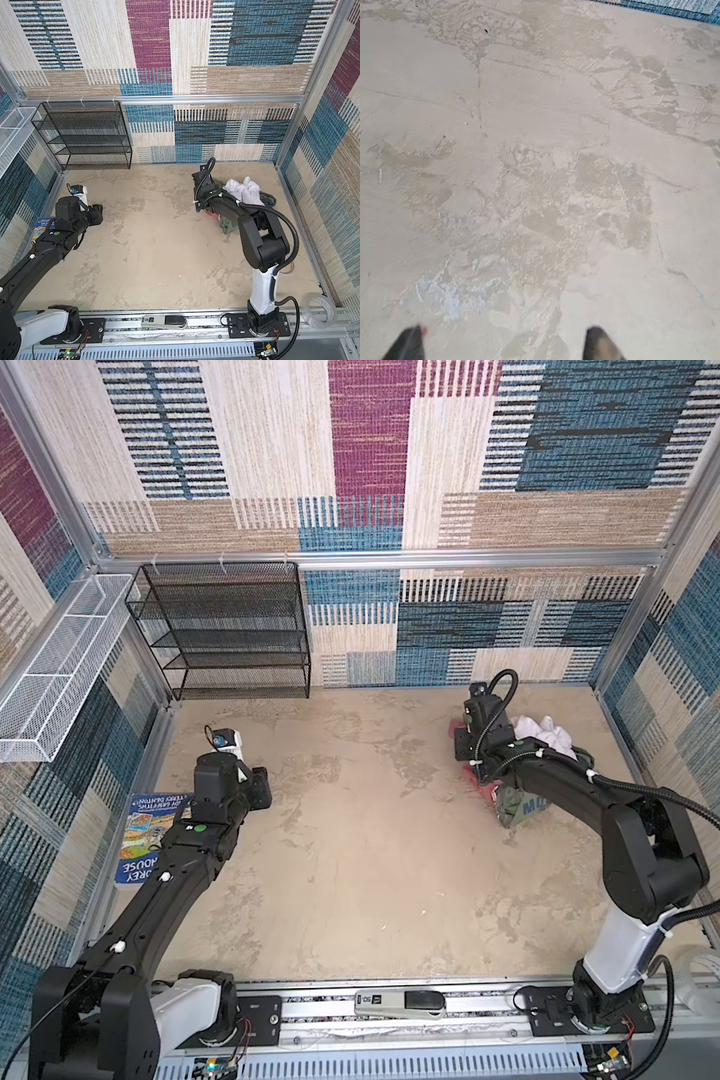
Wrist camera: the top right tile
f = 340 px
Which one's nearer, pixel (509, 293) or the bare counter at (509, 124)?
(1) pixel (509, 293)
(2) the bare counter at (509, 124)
(1) pixel (509, 293)

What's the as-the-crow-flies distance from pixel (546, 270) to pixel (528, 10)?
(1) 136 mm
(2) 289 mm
(2) 289 mm

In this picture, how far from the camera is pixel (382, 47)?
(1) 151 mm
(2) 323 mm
(2) 323 mm

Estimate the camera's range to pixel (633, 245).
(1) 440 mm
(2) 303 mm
(2) 303 mm

